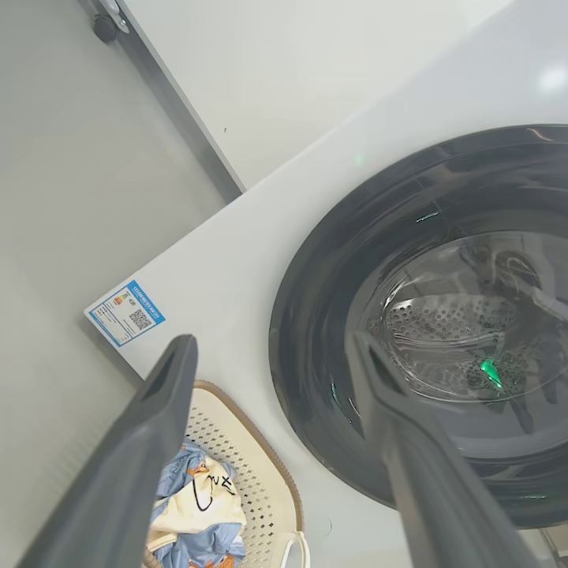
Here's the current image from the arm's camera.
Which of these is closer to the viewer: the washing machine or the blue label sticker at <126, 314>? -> The washing machine.
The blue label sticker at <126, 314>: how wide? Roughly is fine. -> 0.06 metres.
